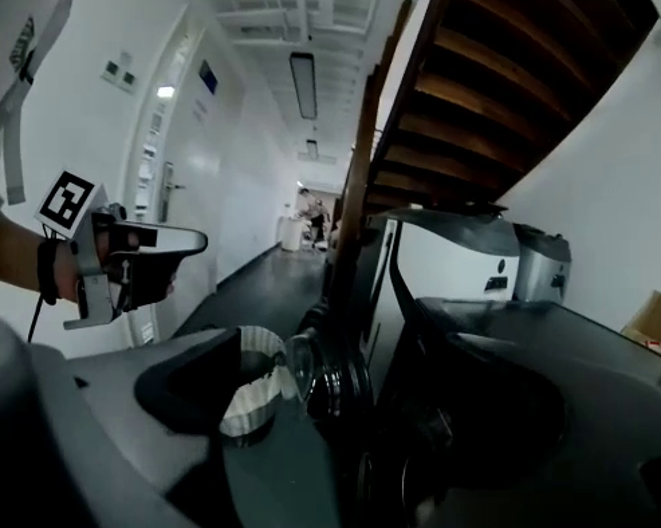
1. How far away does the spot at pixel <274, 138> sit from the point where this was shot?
2.770 m.
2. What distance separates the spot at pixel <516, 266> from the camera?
0.608 m.
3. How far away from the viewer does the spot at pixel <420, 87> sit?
0.780 m.
